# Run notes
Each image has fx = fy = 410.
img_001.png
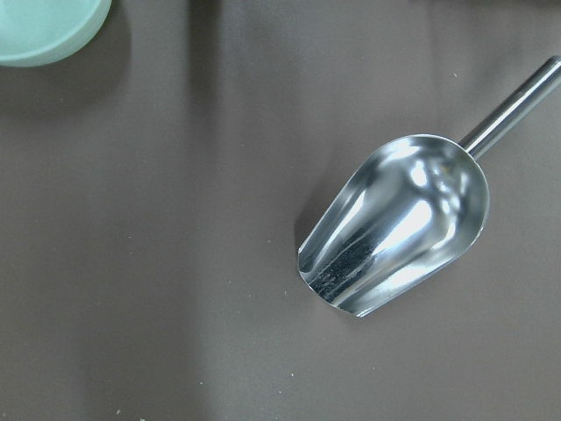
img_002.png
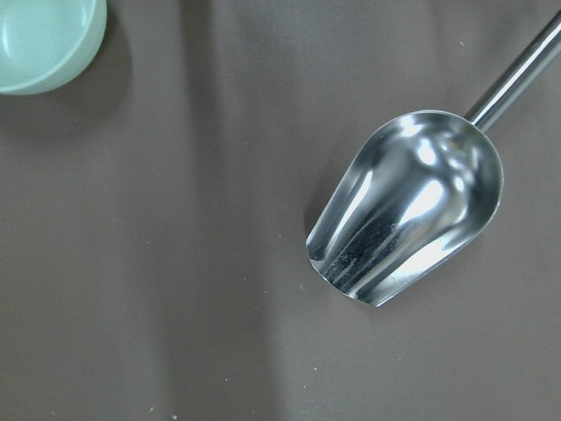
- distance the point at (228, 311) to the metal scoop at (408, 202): 0.16 m
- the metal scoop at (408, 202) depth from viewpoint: 0.29 m
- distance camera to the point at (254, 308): 0.32 m
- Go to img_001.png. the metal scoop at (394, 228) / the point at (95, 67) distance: 0.26 m
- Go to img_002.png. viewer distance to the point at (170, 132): 0.32 m
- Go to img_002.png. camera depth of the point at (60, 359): 0.33 m
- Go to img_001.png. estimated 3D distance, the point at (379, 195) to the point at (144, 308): 0.20 m
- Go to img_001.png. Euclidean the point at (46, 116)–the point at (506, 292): 0.39 m
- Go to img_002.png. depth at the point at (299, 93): 0.32 m
